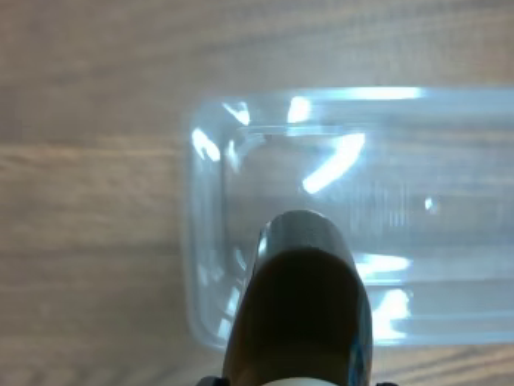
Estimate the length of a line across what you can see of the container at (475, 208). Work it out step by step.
Physical size ≈ 18.8 cm
Endpoints: (475, 90), (477, 343)
Size in the image = sqrt((477 - 475)^2 + (343 - 90)^2) = 253 px
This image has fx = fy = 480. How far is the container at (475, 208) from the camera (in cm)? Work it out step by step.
Distance from the camera = focal length * physical size / size in the image = 480 * 18.8 / 253 = 35.7 cm
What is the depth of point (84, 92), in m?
0.32
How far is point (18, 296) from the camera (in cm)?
33.6
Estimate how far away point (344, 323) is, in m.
0.11
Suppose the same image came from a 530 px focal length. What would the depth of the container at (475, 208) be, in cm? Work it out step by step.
Distance from the camera = focal length * physical size / size in the image = 530 * 18.8 / 253 = 39.4 cm
